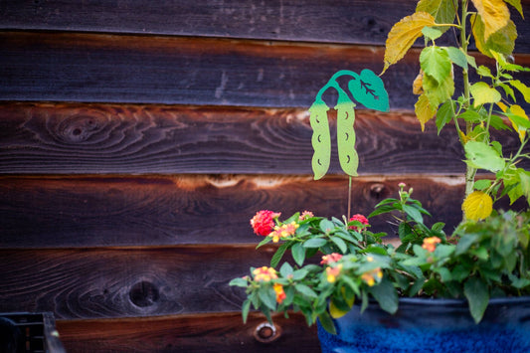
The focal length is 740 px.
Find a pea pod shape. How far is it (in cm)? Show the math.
Location: (320, 138)
Opposite edges: (318, 100), (321, 177)
Size in pixels = √((321 - 318)² + (177 - 100)²) = 77 px
Actual size ≈ 12.9 cm
Depth = focal length × actual size / size in pixels = 740 × 12.9 / 77 = 124.0 cm
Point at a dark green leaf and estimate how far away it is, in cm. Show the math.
Location: (476, 297)
Opposite edges: (473, 277), (479, 321)
Size in pixels = √((479 - 473)² + (321 - 277)²) = 44 px
Actual size ≈ 6.0 cm
Depth = focal length × actual size / size in pixels = 740 × 6.0 / 44 = 100.9 cm
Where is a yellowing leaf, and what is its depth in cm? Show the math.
Location: (405, 36)
Opposite edges: (381, 74), (425, 12)
Size in pixels = √((425 - 381)² + (74 - 12)²) = 76 px
Actual size ≈ 12.6 cm
Depth = focal length × actual size / size in pixels = 740 × 12.6 / 76 = 122.7 cm
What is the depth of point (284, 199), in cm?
162.7
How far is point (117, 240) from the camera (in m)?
1.550
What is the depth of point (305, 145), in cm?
164.0
